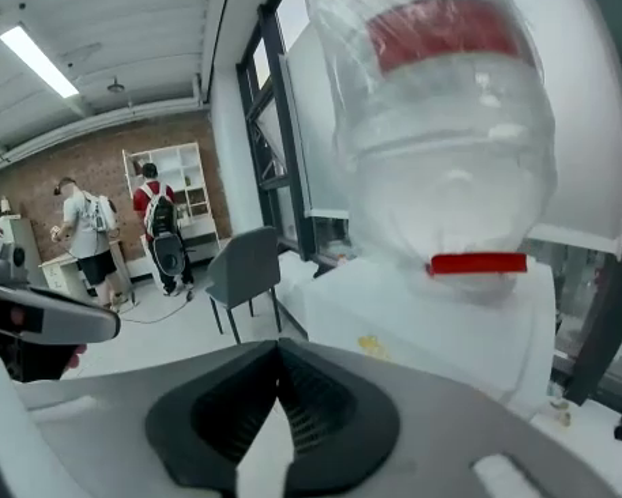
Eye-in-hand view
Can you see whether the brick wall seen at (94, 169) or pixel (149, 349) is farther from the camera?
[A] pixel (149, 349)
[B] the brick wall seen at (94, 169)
B
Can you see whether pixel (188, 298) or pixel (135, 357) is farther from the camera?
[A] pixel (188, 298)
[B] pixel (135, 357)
A
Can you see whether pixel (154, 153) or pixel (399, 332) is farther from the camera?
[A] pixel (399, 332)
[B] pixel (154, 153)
B
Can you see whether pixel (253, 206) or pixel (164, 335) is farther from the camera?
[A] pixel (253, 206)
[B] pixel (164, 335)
A
